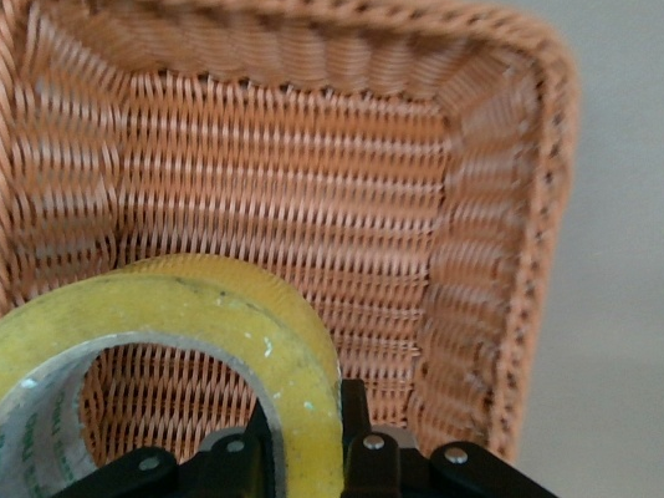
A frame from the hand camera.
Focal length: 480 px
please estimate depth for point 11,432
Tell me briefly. Looks like 4.9 in.
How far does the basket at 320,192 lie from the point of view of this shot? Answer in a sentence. It's 10.0 in away.
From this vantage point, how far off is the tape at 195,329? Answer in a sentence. I'd estimate 4.6 in.
